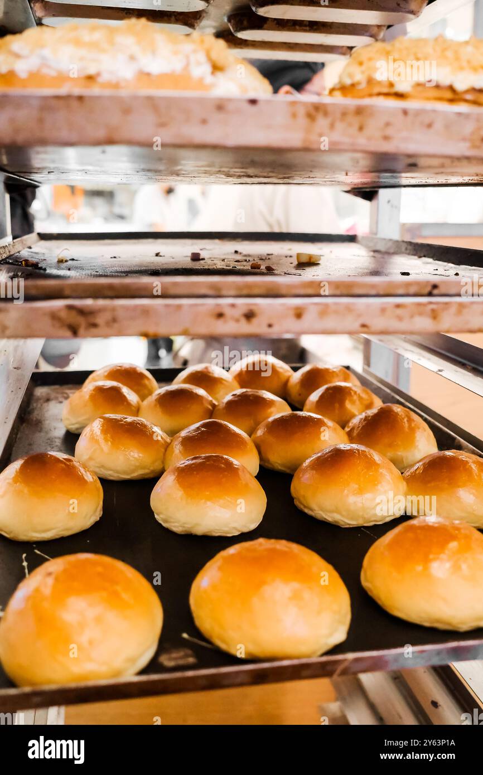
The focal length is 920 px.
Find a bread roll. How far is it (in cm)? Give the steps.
Location: (270, 601)
Edges: (191, 592), (349, 611)
Size in the image = sqrt((349 - 191)^2 + (611 - 592)^2) = 159 px
Real size: about 9.0 cm
Distance from the camera = focal length * real size / size in the image = 920 * 9.0 / 159 = 52.1 cm
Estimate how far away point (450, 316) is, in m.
0.486
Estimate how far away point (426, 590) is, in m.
0.532
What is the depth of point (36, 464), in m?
0.623
